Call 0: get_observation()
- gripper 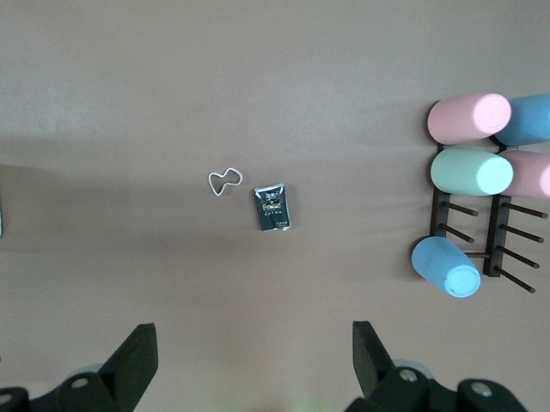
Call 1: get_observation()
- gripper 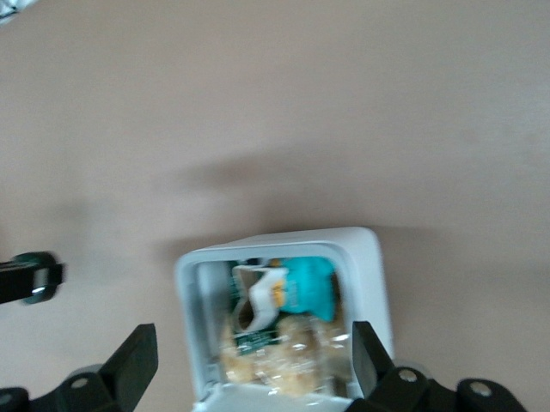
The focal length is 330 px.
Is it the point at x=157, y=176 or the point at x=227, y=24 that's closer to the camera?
point at x=227, y=24

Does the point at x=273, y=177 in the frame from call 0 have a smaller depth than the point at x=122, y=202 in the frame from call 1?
No

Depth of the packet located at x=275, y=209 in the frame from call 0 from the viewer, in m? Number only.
0.563

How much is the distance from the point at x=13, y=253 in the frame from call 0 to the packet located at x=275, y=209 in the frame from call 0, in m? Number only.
0.498

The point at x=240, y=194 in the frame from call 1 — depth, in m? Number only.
0.387

